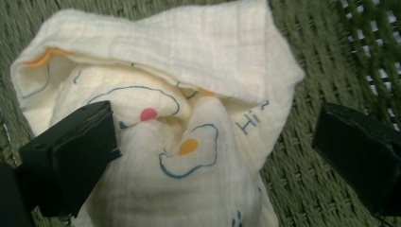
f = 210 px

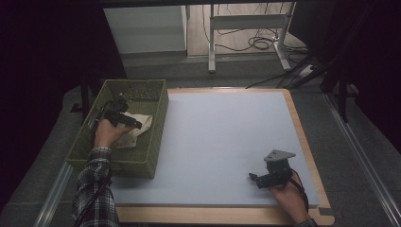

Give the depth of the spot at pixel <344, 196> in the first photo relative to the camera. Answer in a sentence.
It's 5.5 in away.
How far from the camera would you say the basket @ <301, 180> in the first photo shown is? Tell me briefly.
Around 5.5 in.
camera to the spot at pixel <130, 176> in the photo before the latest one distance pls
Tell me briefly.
Looks like 3.2 in.
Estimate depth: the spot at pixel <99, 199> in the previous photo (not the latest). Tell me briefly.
3.2 in from the camera.
